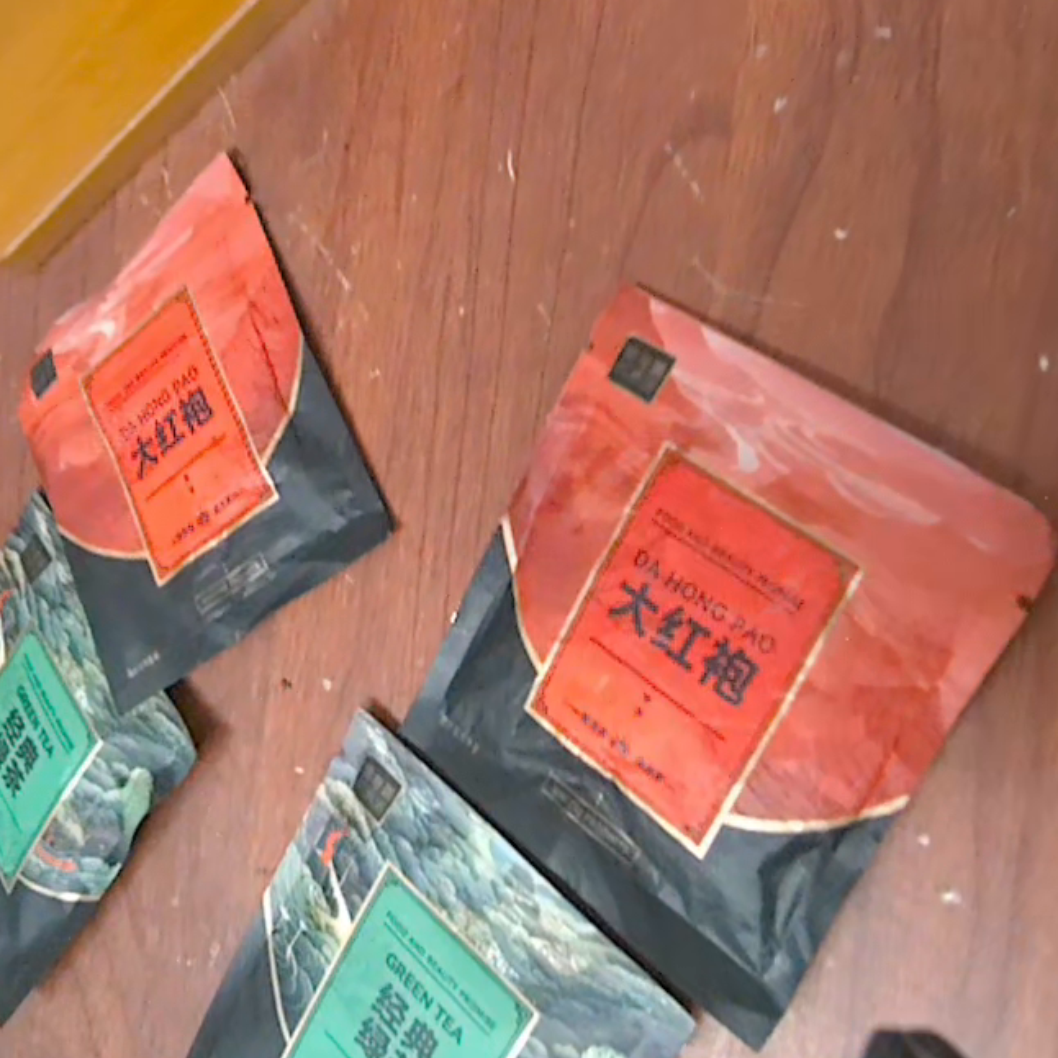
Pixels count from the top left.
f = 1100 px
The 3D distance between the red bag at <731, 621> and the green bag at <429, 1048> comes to 97 mm.
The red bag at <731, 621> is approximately 79 mm in width.
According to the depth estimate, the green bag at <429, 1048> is 209 mm from the camera.
